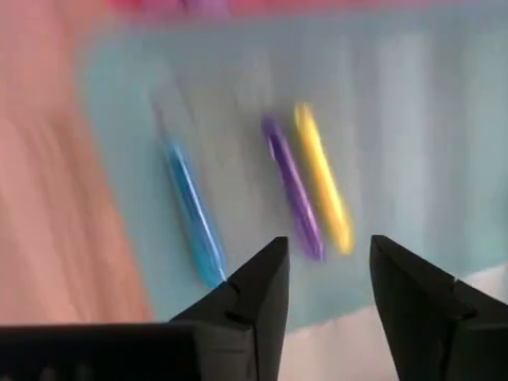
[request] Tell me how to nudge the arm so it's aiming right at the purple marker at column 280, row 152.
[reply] For a straight-on approach to the purple marker at column 280, row 152, shift the end effector 2.2cm to the left and 0.9cm up.
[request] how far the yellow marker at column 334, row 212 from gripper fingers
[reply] Measured from the fingertips, the yellow marker at column 334, row 212 is 9.0cm away.
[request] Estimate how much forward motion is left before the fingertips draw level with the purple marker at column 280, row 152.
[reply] To be level with the purple marker at column 280, row 152, the gripper must still advance 8.7cm.
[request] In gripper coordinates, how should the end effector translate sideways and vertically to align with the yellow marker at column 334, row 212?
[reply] The alignment correction needed for the yellow marker at column 334, row 212 in the gripper's frame is 0.9cm to the right and 2.6cm down.
